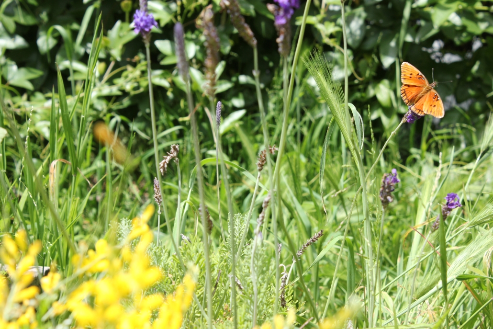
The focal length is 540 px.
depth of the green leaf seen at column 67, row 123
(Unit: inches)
23.3 in
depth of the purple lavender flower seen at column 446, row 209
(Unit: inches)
21.9 in
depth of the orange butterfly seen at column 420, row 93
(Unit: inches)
24.1 in
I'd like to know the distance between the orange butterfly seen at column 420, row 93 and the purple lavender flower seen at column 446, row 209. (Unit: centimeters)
14.0 cm
